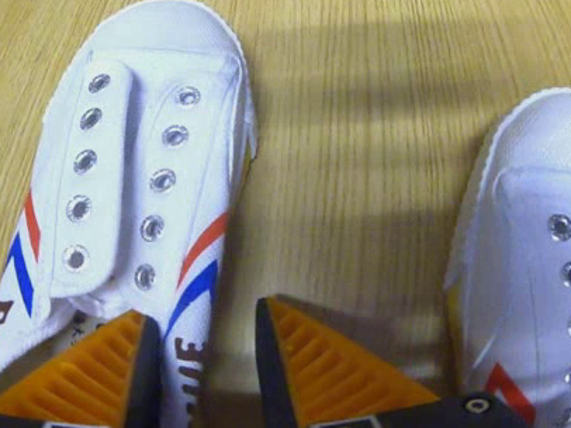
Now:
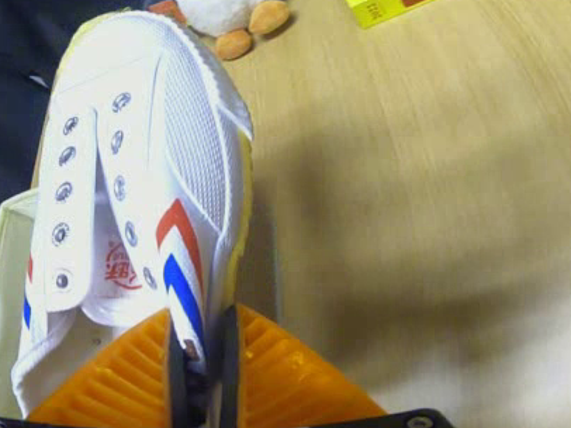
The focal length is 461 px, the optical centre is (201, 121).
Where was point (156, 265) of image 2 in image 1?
moved
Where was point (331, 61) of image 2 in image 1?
out of view
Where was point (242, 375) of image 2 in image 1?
on the gripper
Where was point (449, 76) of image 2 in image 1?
out of view
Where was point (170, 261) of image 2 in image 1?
moved
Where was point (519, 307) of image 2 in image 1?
hidden
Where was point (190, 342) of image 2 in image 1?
on the gripper
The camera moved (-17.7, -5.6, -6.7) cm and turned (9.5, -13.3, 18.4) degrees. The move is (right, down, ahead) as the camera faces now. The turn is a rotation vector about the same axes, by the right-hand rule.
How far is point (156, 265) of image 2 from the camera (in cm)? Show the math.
Match in image 1: it moved, so can't triangulate
Estimated depth ~ 12.7 cm
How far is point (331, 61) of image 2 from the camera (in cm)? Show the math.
Match in image 1: out of view, so can't triangulate
Estimated depth ~ 46.1 cm
